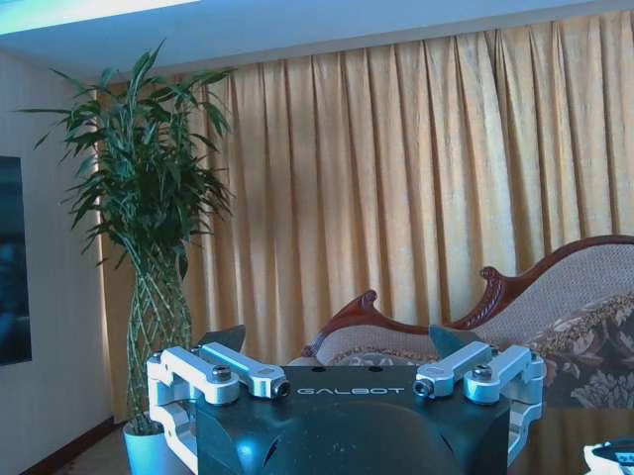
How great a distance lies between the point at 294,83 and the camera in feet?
8.19

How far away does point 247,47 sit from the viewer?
7.336 feet

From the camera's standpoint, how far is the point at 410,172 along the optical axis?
2.38m

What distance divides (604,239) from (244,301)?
1958 millimetres

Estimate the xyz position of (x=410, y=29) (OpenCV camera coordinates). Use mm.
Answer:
(528, -1219, 2219)

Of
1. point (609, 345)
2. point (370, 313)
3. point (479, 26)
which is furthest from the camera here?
point (479, 26)

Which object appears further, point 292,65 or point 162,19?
point 292,65

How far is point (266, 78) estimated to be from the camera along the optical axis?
8.275 feet

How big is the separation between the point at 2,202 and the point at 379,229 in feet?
6.34

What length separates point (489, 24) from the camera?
2246 mm

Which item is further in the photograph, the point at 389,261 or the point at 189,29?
the point at 389,261

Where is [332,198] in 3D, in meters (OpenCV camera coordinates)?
(0.088, -0.273, 2.455)

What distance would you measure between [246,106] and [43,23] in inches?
43.36

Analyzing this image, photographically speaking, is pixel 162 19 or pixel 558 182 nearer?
pixel 162 19

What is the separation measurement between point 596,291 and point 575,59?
1.48 metres

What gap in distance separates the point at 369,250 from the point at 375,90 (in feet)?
3.28

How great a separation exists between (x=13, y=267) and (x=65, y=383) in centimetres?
89.6

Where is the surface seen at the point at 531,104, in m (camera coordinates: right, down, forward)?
(1.263, -0.815, 2.293)

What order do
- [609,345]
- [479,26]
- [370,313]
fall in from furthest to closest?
1. [479,26]
2. [370,313]
3. [609,345]

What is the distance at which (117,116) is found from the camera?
181.6 cm

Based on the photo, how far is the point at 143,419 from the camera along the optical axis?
1768mm

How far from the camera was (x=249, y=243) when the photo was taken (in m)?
2.53

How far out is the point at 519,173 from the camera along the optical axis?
2297mm
